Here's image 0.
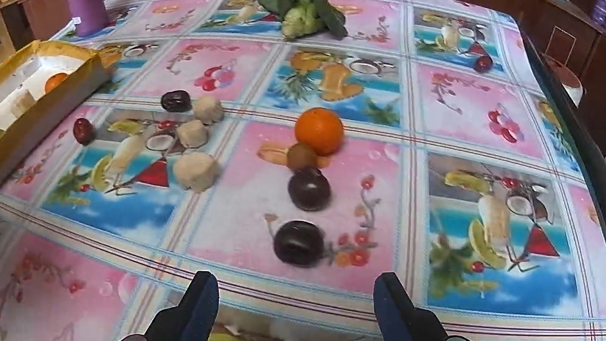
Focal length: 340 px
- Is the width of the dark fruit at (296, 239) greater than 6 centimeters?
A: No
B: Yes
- A
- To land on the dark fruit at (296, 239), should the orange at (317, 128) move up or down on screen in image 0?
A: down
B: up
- A
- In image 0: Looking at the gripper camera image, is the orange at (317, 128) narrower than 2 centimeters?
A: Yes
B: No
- B
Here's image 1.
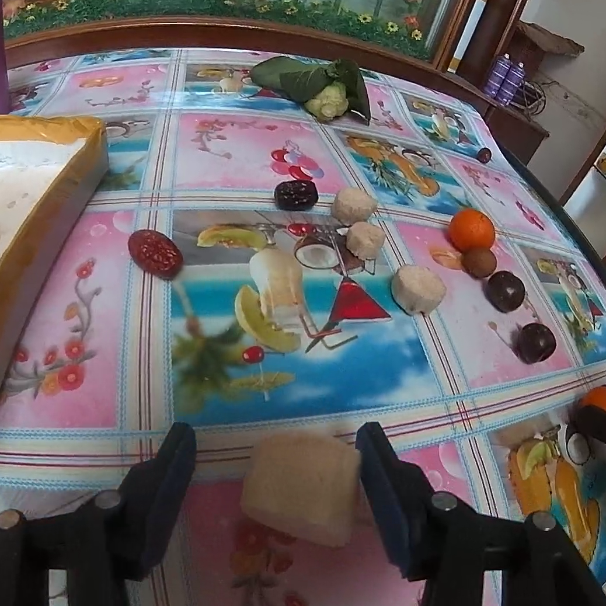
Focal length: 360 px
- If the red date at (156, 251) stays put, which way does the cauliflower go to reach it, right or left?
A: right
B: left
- B
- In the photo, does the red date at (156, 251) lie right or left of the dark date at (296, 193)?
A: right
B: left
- B
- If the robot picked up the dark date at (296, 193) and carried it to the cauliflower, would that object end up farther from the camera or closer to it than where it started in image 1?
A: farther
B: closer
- A
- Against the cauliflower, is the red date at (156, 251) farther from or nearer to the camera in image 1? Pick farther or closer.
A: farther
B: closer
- B
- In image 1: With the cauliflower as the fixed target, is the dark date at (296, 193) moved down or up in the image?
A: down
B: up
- B
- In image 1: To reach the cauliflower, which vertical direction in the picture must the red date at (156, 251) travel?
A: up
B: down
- A
